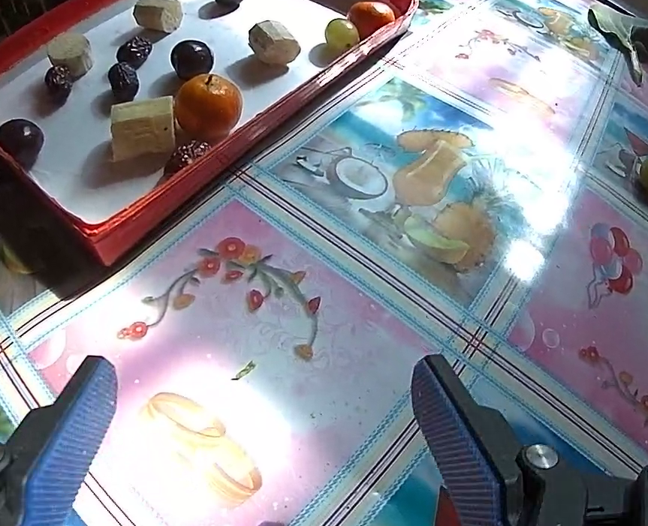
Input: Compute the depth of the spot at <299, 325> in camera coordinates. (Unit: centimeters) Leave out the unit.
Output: 19.5
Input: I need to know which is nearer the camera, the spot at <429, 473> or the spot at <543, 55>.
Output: spot at <429, 473>
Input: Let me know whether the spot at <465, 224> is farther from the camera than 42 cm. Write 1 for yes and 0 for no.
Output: 0
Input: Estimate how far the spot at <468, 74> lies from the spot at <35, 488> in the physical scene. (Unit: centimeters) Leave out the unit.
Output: 34.0
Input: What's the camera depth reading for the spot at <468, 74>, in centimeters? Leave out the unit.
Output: 30.7
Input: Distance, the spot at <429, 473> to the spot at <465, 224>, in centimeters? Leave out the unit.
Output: 12.4
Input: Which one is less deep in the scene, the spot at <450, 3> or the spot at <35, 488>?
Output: spot at <35, 488>
